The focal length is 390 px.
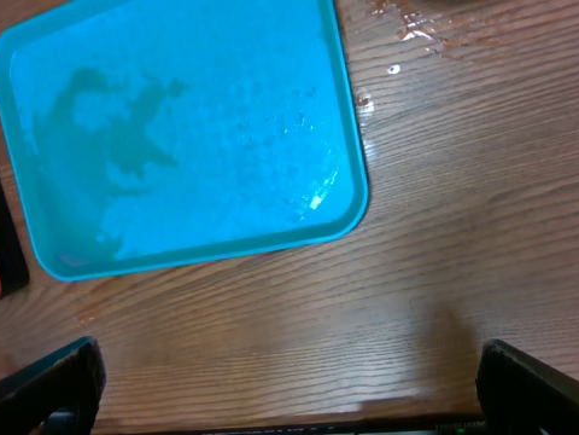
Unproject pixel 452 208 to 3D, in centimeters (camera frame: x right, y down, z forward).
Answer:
(14.8, -0.8, 35.2)

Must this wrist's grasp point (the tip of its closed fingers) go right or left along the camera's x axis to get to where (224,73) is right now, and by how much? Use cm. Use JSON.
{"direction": "left", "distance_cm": 6.5}

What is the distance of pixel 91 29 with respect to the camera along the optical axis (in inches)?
17.03

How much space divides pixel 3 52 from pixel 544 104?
57.8cm

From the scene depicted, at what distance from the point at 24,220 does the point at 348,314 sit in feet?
1.310

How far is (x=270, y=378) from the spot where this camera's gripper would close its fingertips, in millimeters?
356

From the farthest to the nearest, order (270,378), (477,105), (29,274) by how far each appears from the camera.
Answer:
(29,274), (270,378), (477,105)

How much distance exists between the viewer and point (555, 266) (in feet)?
1.098

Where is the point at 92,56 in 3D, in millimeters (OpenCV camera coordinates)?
(-222, -182, 436)

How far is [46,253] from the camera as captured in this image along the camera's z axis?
1.559 ft

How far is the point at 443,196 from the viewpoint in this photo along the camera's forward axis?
354mm

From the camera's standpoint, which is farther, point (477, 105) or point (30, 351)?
point (30, 351)

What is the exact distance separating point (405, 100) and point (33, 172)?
44.2 cm

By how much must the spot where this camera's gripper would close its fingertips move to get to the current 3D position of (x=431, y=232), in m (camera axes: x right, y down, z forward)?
(0.131, -0.021, 0.265)

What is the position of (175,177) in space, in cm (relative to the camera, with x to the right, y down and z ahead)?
(-12.4, -4.4, 42.5)

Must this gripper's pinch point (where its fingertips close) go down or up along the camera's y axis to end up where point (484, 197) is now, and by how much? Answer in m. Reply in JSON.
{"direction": "up", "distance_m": 0.052}

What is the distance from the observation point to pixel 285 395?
0.420 metres

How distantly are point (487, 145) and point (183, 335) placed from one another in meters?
0.370

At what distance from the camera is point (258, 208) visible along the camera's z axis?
403 mm

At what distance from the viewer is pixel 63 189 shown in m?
0.469

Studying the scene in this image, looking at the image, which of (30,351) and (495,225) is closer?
(495,225)

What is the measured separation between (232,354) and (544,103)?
1.266 ft

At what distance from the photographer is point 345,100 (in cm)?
36.2

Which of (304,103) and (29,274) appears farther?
(29,274)

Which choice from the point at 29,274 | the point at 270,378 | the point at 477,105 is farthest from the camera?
the point at 29,274

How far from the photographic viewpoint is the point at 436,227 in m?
0.358

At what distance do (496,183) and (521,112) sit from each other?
6.2 cm
